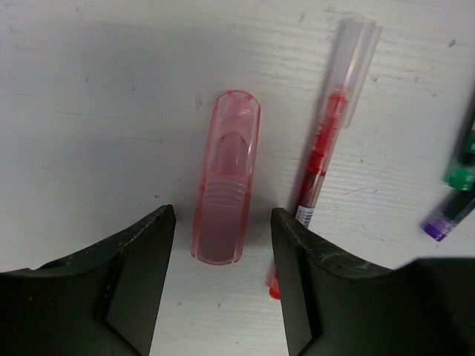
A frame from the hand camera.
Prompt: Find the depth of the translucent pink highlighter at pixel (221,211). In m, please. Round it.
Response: Around 0.14 metres.

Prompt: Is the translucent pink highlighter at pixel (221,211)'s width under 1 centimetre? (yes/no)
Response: No

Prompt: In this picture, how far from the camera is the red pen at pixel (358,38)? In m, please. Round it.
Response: That's 0.12 metres.

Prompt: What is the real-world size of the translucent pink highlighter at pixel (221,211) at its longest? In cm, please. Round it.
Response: 8 centimetres.

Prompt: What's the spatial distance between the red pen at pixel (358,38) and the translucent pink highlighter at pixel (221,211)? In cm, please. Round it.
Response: It comes to 10 centimetres.

